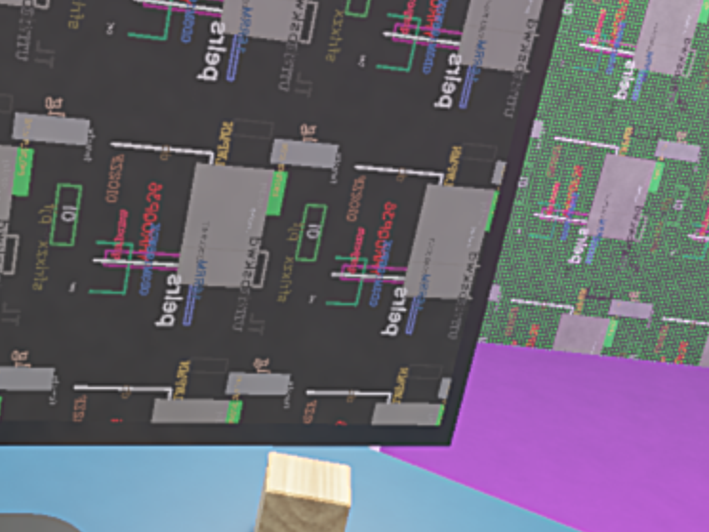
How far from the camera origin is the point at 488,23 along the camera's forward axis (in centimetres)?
57.1

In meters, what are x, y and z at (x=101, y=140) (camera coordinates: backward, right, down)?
(-0.527, -0.093, -0.046)

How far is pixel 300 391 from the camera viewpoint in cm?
60.1

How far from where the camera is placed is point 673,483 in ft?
8.753

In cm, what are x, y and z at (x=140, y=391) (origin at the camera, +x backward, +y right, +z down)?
(-57.2, -8.6, 5.1)

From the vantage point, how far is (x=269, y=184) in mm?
560

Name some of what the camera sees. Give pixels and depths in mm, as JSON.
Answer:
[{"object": "block", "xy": [302, 513], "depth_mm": 683}]

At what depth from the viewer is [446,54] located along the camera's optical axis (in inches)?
22.41

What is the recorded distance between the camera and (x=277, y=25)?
0.537 metres

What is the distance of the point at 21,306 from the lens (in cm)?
53.9

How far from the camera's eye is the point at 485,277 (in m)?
0.617

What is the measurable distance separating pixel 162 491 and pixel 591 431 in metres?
2.166
